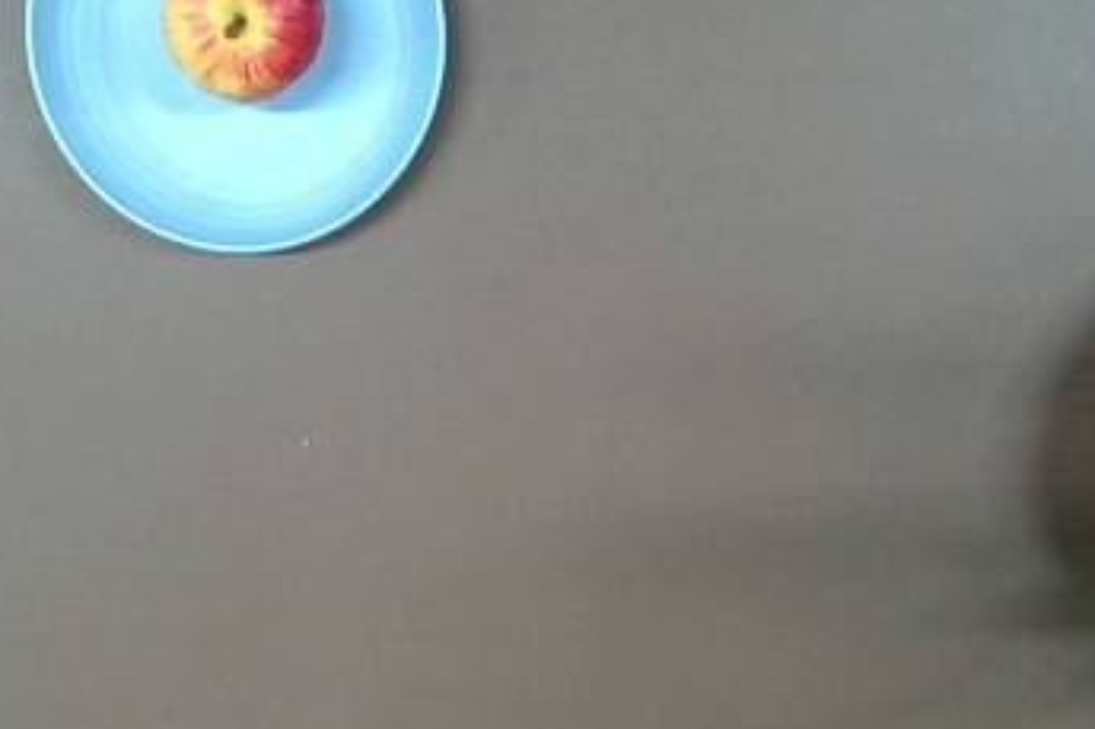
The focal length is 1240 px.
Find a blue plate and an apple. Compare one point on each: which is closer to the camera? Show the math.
Blue plate: at (246, 176), depth ≈ 60.5 cm
Apple: at (246, 14), depth ≈ 53.6 cm
Depths: 53.6 < 60.5
Closer: apple
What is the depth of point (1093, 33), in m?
0.599
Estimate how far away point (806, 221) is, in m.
0.619
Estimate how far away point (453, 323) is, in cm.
63.0
